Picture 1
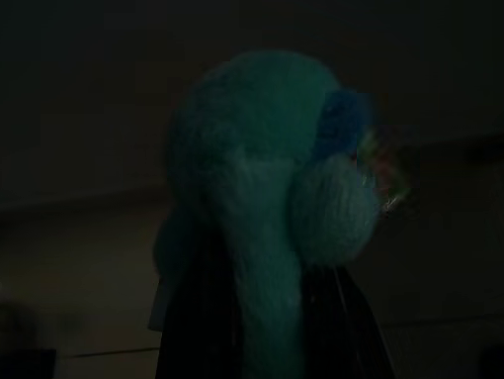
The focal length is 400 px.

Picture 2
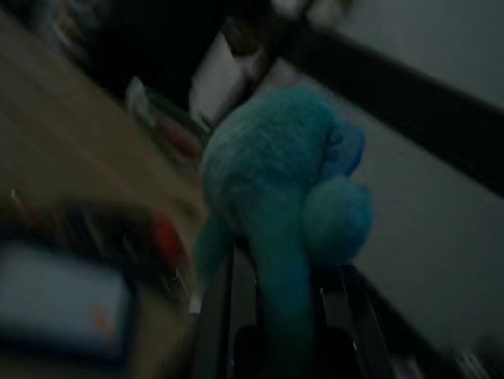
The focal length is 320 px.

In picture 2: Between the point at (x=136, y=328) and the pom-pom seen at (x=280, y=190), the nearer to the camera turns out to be the pom-pom seen at (x=280, y=190).
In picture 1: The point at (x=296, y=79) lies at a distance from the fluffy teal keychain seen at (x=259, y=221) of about 4.0 cm.
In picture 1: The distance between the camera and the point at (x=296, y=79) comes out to 9.6 cm.
